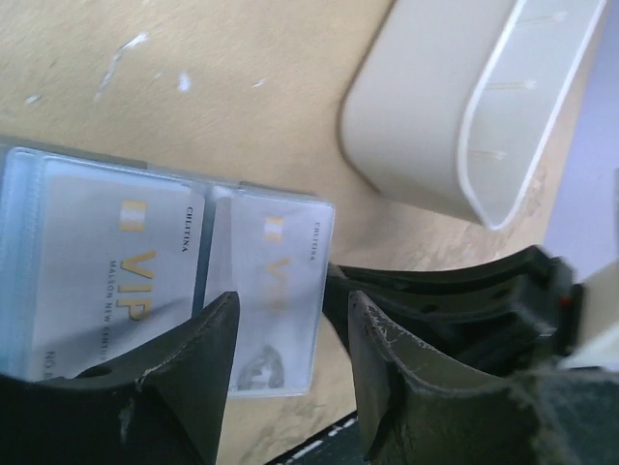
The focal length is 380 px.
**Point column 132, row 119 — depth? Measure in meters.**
0.142m.

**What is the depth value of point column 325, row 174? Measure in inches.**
8.7in.

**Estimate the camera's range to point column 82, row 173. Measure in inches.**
4.5in.

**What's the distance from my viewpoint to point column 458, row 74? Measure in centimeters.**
16.7cm.

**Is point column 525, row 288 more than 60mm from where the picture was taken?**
Yes.

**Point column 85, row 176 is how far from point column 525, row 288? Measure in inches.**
6.3in.

